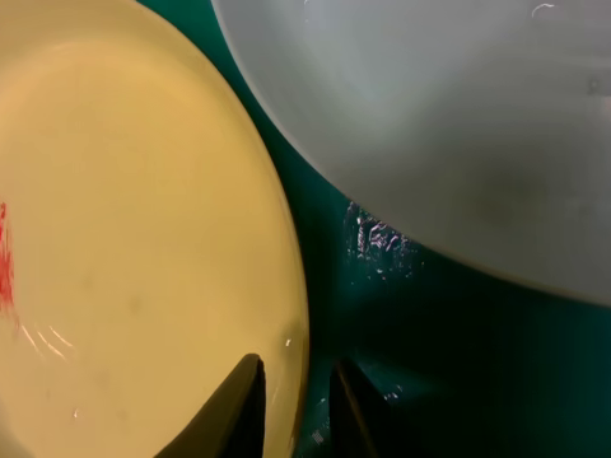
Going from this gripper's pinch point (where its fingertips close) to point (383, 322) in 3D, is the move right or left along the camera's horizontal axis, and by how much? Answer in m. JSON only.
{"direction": "right", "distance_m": 0.023}

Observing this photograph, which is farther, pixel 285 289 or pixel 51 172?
pixel 51 172

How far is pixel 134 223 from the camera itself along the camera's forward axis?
0.433ft

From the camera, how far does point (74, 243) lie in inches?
5.60

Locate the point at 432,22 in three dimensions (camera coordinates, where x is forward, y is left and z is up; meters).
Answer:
(0.093, -0.028, 0.046)

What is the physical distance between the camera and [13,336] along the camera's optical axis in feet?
0.517

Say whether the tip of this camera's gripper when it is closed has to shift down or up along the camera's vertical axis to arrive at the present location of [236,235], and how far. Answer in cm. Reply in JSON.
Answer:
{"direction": "up", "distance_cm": 3.2}

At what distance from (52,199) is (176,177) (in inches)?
2.17

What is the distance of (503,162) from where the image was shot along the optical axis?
0.088 m

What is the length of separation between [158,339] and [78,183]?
0.060 m

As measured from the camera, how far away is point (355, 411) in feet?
0.222

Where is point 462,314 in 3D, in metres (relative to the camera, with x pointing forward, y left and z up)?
(0.101, -0.038, -0.021)

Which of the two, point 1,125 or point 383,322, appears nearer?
point 383,322

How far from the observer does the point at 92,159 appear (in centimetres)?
13.6

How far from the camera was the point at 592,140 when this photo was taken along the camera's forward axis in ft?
0.271

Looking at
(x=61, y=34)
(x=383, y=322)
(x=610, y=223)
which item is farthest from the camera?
(x=61, y=34)

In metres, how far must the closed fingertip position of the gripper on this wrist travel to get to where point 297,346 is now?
0.016

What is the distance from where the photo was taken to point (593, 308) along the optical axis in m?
0.092

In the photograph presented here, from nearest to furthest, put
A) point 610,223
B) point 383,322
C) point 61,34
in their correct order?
point 610,223, point 383,322, point 61,34

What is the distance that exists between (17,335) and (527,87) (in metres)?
0.188

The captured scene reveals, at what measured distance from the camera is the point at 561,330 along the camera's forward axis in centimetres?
9.4

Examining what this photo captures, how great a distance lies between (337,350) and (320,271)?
2.2 cm

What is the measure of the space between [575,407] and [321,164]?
8.0 cm

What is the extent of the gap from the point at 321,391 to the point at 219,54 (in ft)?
0.323

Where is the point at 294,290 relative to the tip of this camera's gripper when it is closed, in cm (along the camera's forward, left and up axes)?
(1.7, 0.0, 1.8)

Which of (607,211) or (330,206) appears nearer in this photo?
(607,211)

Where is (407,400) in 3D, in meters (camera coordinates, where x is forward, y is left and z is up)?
(0.107, -0.026, -0.044)
